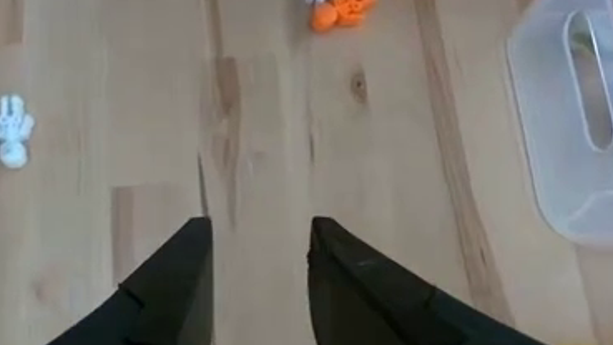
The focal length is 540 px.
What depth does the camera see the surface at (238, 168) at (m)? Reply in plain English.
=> Along the camera's viewing axis, the surface at (238, 168) is 0.263 metres out.
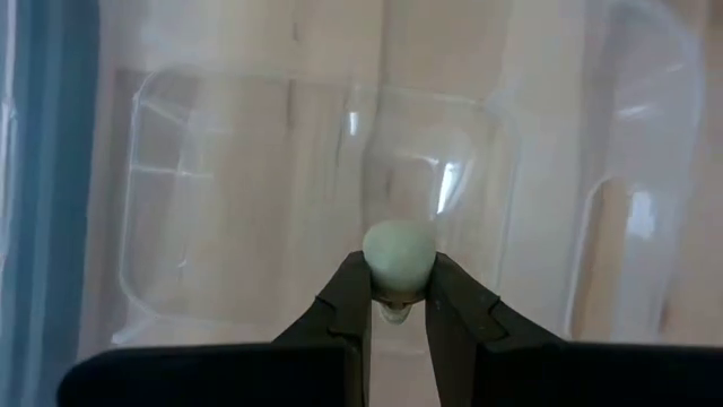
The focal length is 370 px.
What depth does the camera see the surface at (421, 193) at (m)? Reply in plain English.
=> Along the camera's viewing axis, the surface at (421, 193) is 0.169 metres out.
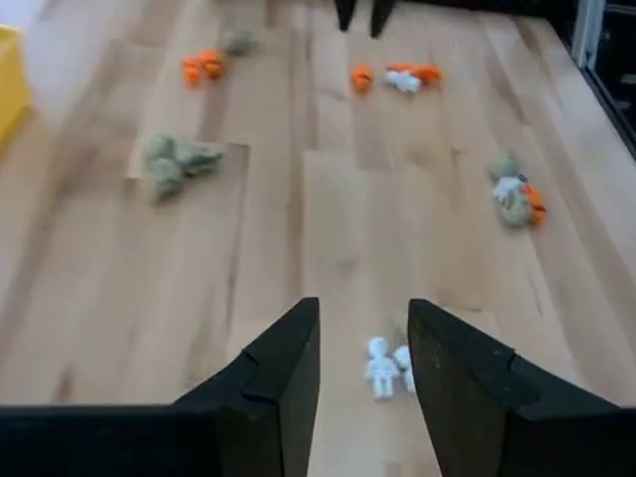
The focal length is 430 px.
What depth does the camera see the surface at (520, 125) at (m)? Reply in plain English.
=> Along the camera's viewing axis, the surface at (520, 125) is 0.411 metres out.
